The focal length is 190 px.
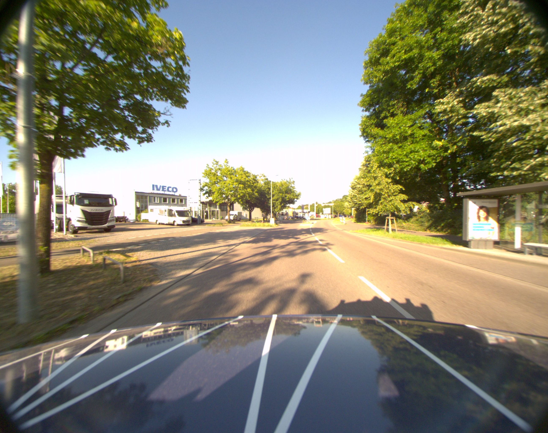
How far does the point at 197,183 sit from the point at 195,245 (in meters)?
23.0

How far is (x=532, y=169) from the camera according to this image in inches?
263

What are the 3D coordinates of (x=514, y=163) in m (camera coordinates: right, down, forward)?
(9.88, -2.29, 7.95)

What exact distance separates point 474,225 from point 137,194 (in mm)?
45381

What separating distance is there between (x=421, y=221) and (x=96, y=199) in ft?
102

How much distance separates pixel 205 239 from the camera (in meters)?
13.4

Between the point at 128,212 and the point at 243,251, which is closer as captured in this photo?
the point at 243,251

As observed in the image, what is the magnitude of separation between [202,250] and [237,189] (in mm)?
23904

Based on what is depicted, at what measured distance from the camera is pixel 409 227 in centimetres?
1913

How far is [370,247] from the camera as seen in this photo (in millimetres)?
10582

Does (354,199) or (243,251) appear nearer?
(243,251)

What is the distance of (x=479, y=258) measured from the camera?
23.5ft

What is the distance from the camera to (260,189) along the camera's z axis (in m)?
42.7

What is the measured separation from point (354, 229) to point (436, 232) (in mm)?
8689

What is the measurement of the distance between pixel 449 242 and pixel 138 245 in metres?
17.2

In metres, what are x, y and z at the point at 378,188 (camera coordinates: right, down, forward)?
(7.25, -2.11, 13.43)

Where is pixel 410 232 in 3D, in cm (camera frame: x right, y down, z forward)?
(1257, 124, 1780)

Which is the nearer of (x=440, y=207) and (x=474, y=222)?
(x=474, y=222)

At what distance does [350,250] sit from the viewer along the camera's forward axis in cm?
929

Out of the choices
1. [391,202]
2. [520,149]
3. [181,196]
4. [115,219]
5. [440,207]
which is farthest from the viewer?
[181,196]

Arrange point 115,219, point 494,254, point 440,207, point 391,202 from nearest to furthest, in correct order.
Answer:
1. point 494,254
2. point 391,202
3. point 115,219
4. point 440,207

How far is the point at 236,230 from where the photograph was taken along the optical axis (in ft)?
68.0

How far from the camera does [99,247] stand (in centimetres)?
980
